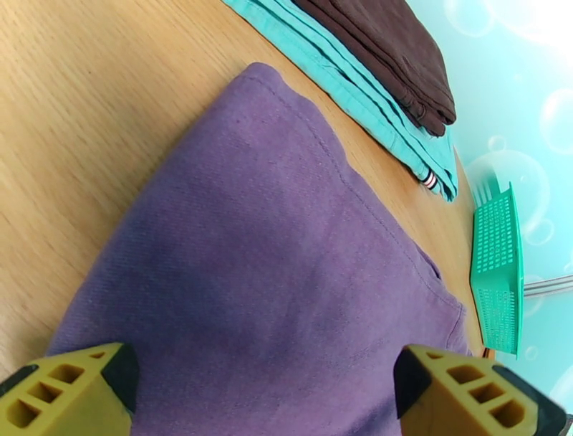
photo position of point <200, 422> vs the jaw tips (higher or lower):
lower
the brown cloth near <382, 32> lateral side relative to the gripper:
right
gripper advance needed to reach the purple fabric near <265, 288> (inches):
2.0
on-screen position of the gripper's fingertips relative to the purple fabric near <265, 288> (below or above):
below
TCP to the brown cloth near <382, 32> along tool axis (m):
0.202
